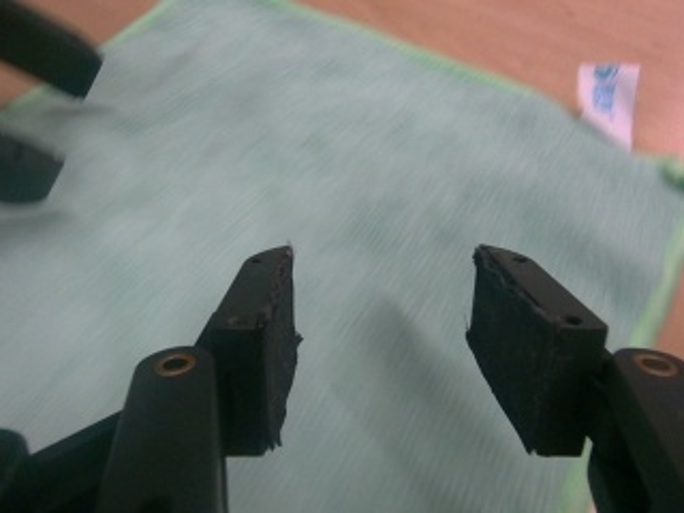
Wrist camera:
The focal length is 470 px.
Which has the larger distance to the camera, the label at (608, 99) or point (400, 325)?
Answer:
the label at (608, 99)
Which is farther away in this picture, point (90, 97) or point (321, 240)?
Answer:
point (90, 97)
What's the z-distance of point (152, 221) from the camera? (in millimetres)
Answer:
163 mm
What's the range from the camera to point (484, 80)? (in millimetres)
Answer:
198 mm
